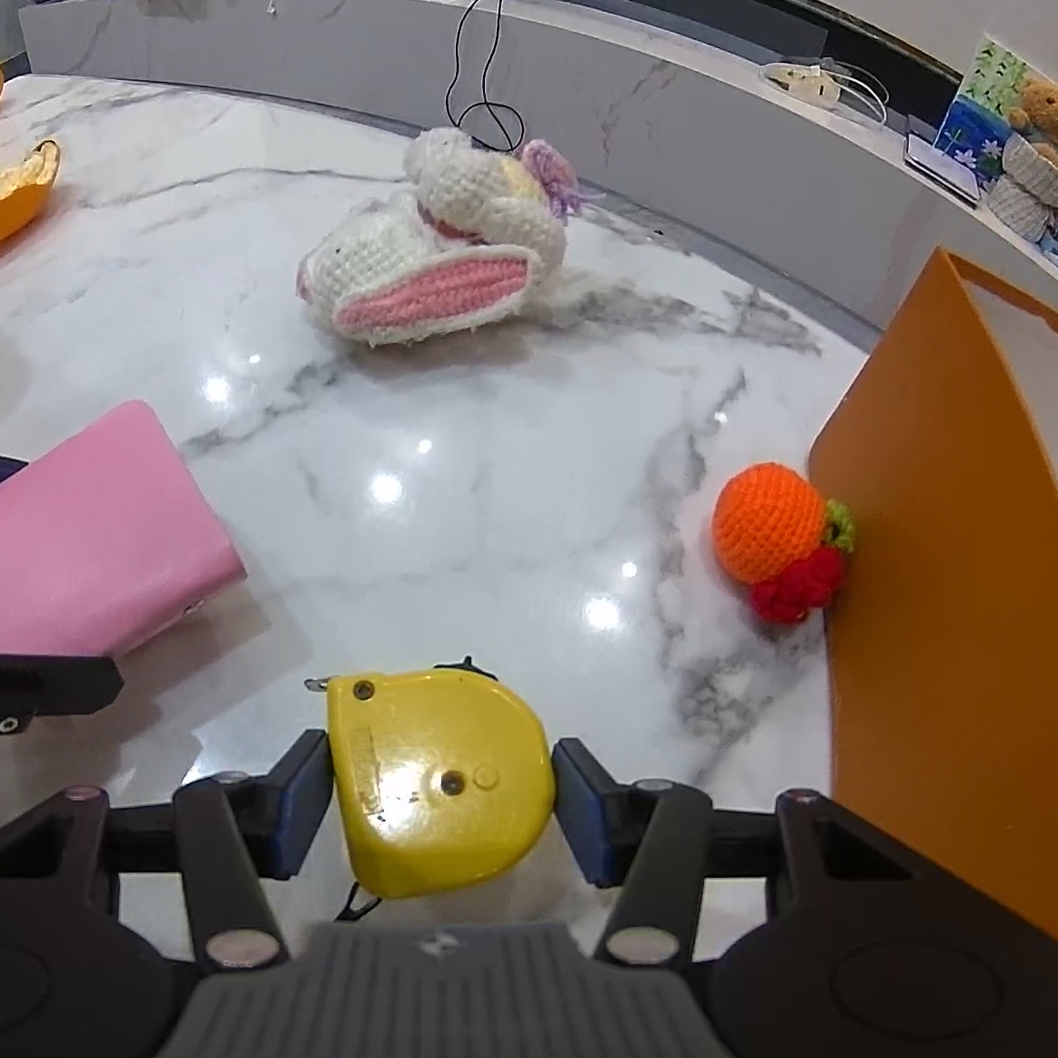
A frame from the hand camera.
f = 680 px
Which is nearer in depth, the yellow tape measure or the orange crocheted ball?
The yellow tape measure, I think.

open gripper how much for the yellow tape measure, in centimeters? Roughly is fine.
4 centimetres

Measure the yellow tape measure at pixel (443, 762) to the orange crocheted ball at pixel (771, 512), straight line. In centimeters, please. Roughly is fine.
About 14 centimetres, straight-line.

